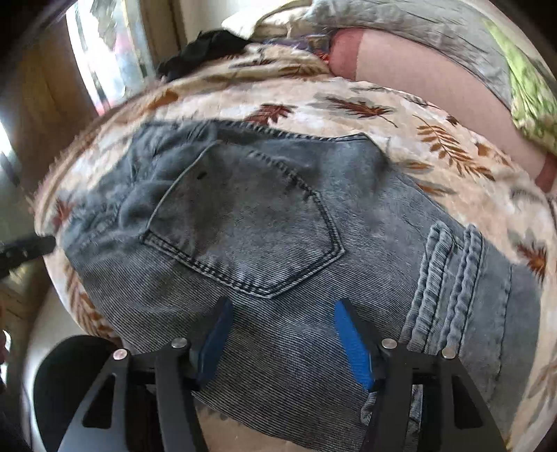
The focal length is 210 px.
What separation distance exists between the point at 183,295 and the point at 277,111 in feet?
0.924

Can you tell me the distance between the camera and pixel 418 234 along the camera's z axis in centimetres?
15.3

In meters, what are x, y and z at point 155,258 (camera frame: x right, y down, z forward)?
(-0.081, 0.008, 0.119)

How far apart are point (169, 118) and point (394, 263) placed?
38.7 cm

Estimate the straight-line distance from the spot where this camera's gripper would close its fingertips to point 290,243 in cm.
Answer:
4.0

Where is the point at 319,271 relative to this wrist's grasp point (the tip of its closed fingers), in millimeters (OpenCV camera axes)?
(22, -20, 3)

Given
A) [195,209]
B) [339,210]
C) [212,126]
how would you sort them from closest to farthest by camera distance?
1. [195,209]
2. [339,210]
3. [212,126]

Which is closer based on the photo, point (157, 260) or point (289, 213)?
point (157, 260)

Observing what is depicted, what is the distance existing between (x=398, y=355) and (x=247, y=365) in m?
0.071

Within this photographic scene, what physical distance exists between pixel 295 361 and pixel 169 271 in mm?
90

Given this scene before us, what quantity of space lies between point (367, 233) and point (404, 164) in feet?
0.437

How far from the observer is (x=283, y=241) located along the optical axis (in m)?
0.142

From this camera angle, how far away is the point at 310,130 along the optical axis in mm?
242

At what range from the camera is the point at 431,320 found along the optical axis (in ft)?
0.369

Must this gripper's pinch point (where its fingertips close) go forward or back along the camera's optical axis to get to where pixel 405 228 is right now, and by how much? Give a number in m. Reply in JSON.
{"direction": "forward", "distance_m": 0.027}

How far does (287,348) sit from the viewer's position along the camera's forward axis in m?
0.102

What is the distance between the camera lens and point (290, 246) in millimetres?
140

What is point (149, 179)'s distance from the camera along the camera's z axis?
5.66 inches

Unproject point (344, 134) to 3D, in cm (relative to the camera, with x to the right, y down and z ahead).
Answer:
(7.9, -14.2, 23.9)

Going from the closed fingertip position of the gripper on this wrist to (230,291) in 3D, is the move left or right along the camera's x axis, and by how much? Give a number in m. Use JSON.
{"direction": "left", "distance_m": 0.031}

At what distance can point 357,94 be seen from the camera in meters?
0.330

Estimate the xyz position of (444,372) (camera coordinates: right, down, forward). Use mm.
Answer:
(59, 46, 50)

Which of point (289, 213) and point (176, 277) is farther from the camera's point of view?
point (289, 213)

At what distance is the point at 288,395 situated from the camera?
0.288 feet

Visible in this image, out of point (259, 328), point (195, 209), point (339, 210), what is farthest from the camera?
point (339, 210)

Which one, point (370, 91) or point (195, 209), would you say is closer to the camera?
point (195, 209)

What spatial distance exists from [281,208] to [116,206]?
0.460ft
